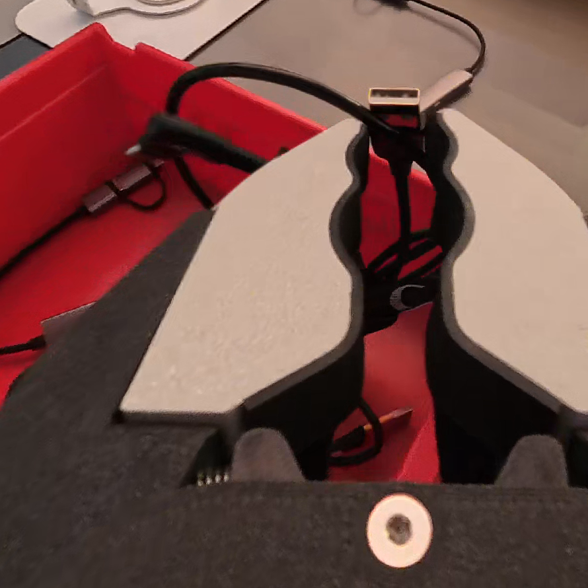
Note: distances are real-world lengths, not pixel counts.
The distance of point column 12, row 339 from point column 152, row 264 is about 300 millimeters.
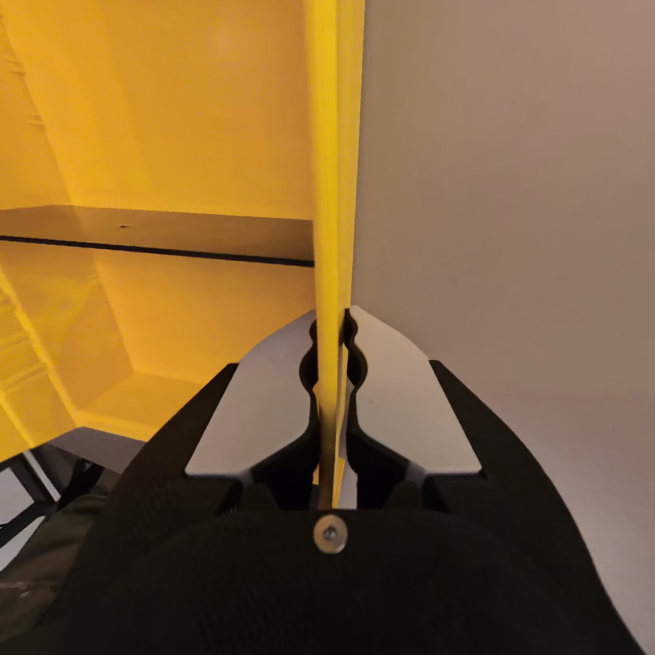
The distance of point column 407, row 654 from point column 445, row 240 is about 143 millimeters.
